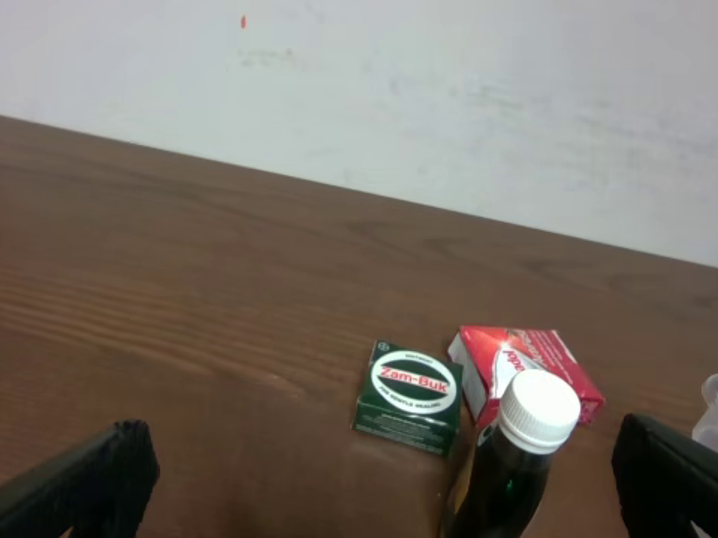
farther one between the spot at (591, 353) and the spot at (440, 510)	The spot at (591, 353).
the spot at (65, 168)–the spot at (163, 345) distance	31.4 cm.
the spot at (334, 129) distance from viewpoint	57.1 cm.
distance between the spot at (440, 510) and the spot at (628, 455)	20.1 cm.
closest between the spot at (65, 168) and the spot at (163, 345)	The spot at (163, 345).
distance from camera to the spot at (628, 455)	8.9 cm.
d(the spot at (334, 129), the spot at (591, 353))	36.6 cm.
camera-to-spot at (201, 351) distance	33.6 cm.
